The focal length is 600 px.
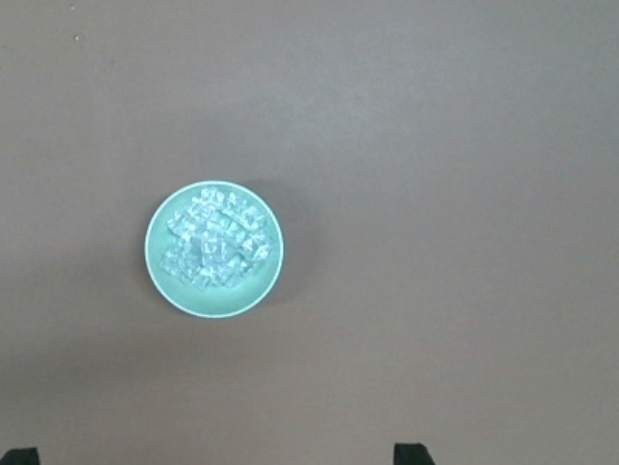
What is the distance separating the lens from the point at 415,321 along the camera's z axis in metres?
0.662

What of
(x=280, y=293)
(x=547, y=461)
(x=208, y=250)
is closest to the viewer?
(x=208, y=250)

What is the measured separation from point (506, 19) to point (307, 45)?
208mm

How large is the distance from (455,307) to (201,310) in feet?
0.902

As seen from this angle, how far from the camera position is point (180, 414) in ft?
2.121

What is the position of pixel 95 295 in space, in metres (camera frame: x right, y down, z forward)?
(-0.229, 0.067, 0.622)

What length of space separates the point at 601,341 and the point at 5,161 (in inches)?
26.47

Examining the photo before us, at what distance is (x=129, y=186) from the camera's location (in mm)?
614

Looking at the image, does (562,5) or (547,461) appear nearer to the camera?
(562,5)

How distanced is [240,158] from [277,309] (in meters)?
0.165

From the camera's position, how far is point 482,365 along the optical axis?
26.61 inches

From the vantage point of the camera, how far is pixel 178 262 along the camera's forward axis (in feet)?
1.973

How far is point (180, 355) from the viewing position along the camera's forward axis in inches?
25.16

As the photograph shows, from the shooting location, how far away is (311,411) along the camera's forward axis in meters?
0.662

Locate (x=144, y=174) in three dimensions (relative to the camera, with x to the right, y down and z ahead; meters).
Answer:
(-0.172, -0.060, 0.614)

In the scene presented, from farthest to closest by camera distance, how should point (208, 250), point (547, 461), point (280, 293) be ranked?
point (547, 461), point (280, 293), point (208, 250)

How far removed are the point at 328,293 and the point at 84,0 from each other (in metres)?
0.394

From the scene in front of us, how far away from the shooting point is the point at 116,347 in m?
0.631

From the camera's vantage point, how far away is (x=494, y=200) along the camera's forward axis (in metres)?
0.656

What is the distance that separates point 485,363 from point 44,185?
0.513 metres

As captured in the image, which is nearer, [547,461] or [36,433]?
[36,433]

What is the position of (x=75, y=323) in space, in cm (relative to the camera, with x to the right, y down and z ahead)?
(-25.2, 9.8, 62.3)

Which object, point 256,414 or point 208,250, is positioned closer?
point 208,250
